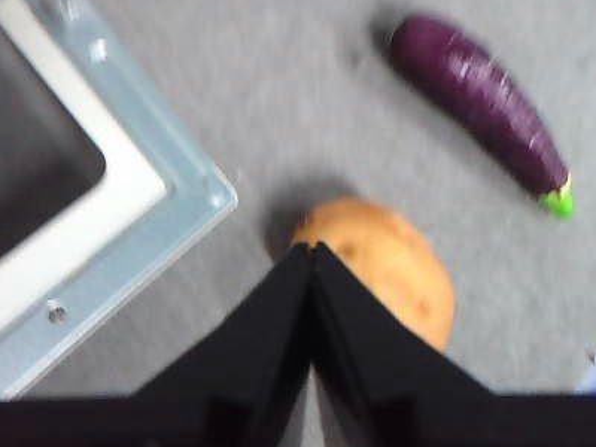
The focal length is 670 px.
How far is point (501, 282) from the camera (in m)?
0.428
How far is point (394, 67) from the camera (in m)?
0.414
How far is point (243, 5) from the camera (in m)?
0.371
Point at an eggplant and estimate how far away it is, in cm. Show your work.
Pixel: (432, 52)
Edges: (471, 132), (515, 85)
Apparent size = sqrt((515 - 471)**2 + (132 - 85)**2) = 64 px
Physical size ~ 3.9 cm
Depth = focal length * physical size / apparent size = 670 * 3.9 / 64 = 40.8 cm
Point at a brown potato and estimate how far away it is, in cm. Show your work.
Pixel: (382, 248)
Edges: (317, 207), (455, 309)
Apparent size = sqrt((455 - 317)**2 + (309 - 207)**2) = 172 px
Physical size ~ 8.7 cm
Depth = focal length * physical size / apparent size = 670 * 8.7 / 172 = 33.9 cm
